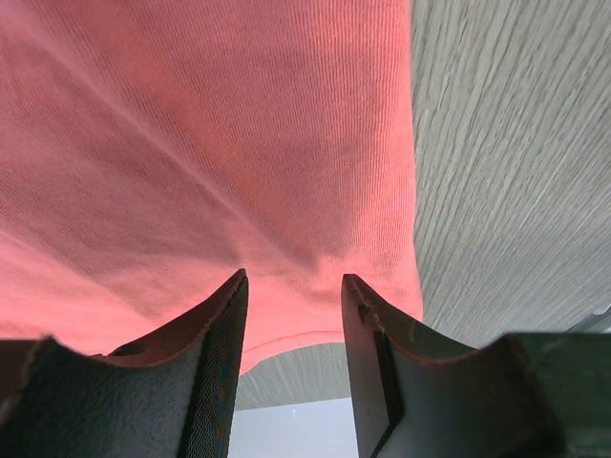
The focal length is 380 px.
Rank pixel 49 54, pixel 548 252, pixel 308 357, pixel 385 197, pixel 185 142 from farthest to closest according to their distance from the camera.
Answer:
pixel 308 357, pixel 548 252, pixel 385 197, pixel 185 142, pixel 49 54

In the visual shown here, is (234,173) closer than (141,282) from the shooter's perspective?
Yes

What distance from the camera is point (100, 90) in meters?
0.090

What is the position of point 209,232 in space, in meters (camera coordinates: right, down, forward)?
(-0.036, 0.000, 0.140)

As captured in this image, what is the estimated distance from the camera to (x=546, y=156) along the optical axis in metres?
0.128

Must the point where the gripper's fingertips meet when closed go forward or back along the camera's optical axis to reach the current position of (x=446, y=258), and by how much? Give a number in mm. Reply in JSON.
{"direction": "forward", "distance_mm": 31}

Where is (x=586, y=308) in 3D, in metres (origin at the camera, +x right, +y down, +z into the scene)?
(0.197, 0.055, 0.260)

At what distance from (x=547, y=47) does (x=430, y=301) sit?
15.5cm

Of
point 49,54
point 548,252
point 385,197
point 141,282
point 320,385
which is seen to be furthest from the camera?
point 320,385

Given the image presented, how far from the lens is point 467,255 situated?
17.9 cm

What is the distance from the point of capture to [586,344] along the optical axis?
0.034m

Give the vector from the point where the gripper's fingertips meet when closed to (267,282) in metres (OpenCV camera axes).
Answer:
(-0.014, 0.005, 0.021)

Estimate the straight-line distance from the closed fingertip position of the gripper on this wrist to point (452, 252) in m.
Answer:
0.078

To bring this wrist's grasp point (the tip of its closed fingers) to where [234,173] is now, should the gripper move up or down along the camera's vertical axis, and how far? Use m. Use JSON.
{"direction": "up", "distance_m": 0.036}

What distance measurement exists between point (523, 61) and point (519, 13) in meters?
0.014

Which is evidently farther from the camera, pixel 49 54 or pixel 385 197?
pixel 385 197

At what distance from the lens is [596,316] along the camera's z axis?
0.294m

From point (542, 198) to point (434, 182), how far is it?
0.166 feet

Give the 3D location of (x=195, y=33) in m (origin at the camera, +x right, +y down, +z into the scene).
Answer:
(-0.024, -0.043, 0.080)

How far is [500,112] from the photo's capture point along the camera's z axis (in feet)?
0.362

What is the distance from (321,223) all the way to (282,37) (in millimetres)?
69

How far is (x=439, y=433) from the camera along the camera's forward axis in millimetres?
55

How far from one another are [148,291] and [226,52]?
0.121m

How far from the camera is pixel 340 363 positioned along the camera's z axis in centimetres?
30.7

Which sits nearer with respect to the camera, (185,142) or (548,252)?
(185,142)

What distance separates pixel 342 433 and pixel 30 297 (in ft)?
1.188

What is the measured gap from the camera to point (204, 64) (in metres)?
0.087
